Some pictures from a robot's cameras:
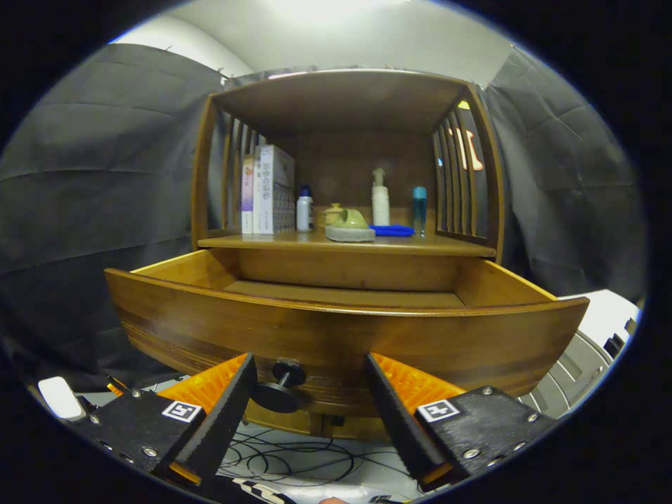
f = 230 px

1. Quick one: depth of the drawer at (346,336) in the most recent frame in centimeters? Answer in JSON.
{"estimate_cm": 13.9}
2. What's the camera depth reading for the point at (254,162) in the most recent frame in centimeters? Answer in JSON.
{"estimate_cm": 52.2}
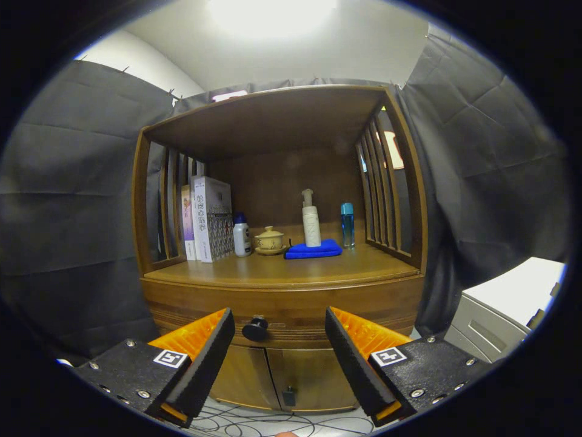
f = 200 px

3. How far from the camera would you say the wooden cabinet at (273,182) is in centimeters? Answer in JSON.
{"estimate_cm": 65.2}
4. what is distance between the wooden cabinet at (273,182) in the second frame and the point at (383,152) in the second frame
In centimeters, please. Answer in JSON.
{"estimate_cm": 38.3}
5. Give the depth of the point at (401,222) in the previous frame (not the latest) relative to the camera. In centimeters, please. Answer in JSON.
{"estimate_cm": 66.8}
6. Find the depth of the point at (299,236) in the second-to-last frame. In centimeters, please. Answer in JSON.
{"estimate_cm": 44.3}
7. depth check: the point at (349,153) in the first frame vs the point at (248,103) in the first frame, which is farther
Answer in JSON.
{"estimate": "point at (349,153) in the first frame"}
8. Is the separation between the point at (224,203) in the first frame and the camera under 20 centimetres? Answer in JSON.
{"estimate": false}
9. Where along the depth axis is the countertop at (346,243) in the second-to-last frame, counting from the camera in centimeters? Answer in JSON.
{"estimate_cm": 35.6}
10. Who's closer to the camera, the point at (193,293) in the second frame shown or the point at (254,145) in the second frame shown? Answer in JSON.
{"estimate": "point at (193,293) in the second frame shown"}
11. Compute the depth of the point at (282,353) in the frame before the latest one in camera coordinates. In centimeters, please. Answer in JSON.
{"estimate_cm": 15.1}
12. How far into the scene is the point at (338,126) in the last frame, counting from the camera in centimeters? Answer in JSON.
{"estimate_cm": 46.0}
